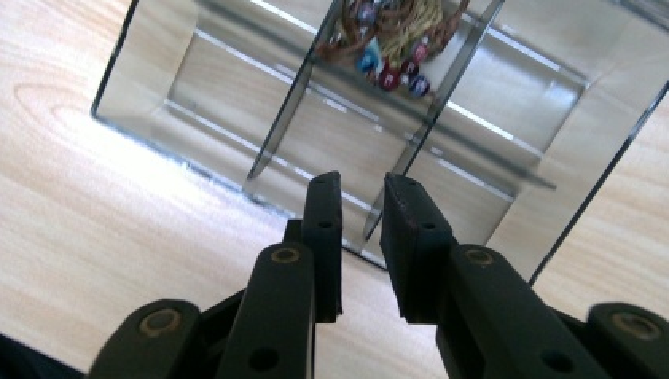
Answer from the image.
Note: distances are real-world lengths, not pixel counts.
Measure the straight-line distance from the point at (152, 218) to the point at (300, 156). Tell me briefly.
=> That's roughly 88 mm.
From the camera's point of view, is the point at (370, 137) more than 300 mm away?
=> No
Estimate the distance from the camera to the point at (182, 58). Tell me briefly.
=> It's 169 mm away.
